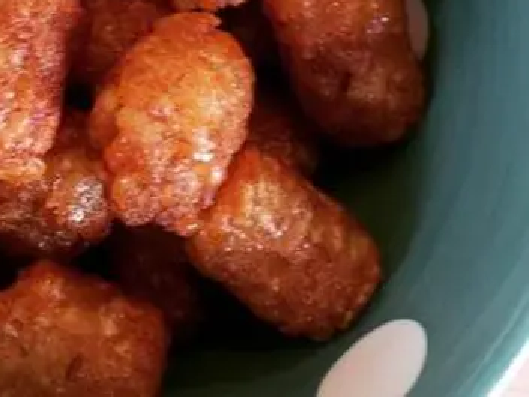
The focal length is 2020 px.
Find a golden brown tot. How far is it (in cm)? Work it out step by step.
Pixel: (173, 121)
Endpoints: (145, 223), (203, 14)
Apparent size = √((203 - 145)² + (223 - 14)²) = 217 px
True size ≈ 3.0 cm
Depth = focal length × true size / apparent size = 2020 × 3.0 / 217 = 27.9 cm
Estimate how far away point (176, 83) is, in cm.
27.8
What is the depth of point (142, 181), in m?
0.275
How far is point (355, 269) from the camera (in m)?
0.278
